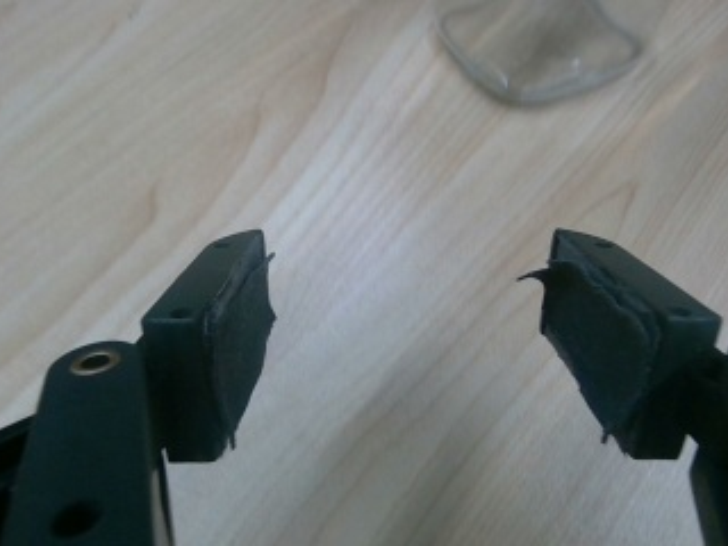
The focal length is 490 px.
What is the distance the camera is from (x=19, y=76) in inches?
8.59

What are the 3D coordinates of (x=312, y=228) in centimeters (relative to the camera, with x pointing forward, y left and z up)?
(16.5, 1.7, 1.5)

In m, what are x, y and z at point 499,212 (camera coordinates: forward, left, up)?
(0.162, -0.045, 0.020)

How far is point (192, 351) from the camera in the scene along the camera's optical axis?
0.07 meters

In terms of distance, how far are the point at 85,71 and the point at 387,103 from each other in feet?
0.45

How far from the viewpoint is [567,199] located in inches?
6.39

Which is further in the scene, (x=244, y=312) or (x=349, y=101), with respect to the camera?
(x=349, y=101)

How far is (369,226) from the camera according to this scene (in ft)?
0.54

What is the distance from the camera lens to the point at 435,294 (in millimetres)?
150

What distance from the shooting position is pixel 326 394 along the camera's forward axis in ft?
0.45

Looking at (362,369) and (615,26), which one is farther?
(615,26)

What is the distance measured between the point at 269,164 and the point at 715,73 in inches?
6.73

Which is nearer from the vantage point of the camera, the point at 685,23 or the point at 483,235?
the point at 483,235

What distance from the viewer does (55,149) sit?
0.19 metres

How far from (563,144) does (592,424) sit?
0.10 metres

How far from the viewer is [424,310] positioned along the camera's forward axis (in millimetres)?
147

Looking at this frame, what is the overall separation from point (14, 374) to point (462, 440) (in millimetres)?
132
